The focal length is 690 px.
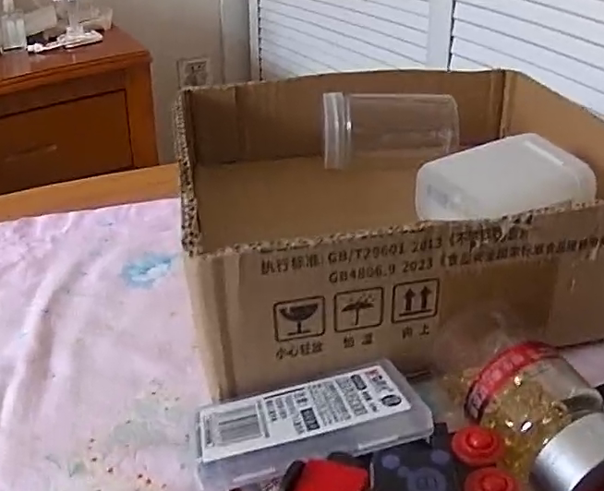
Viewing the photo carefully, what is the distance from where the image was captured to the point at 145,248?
41.0cm

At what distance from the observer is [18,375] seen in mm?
309

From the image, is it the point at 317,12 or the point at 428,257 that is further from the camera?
the point at 317,12

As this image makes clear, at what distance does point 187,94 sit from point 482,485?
0.335 meters

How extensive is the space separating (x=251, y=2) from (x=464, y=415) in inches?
56.07

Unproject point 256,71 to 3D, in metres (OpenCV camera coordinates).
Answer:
(-0.109, -0.415, 1.601)

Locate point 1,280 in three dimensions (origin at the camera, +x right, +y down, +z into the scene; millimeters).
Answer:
(-179, 16, 384)

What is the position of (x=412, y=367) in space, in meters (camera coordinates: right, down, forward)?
(0.048, 0.053, 0.293)

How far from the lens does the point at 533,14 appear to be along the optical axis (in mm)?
733

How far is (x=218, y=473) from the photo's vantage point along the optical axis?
0.229 m

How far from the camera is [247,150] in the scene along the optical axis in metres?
0.487

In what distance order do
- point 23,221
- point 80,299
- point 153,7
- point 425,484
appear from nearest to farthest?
point 425,484
point 80,299
point 23,221
point 153,7

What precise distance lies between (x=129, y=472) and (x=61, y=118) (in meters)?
0.979

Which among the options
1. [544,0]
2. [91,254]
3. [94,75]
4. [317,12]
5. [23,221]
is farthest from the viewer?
[317,12]

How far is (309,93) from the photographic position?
47.8cm

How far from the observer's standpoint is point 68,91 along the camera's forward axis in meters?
1.102

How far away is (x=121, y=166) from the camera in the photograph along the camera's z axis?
1213 mm

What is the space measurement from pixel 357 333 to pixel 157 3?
1.395 m

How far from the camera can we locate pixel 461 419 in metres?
0.276

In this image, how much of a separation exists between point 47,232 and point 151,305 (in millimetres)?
121

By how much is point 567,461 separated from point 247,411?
122 mm

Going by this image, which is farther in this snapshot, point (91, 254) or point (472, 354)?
point (91, 254)

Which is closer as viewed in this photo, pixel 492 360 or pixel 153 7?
pixel 492 360
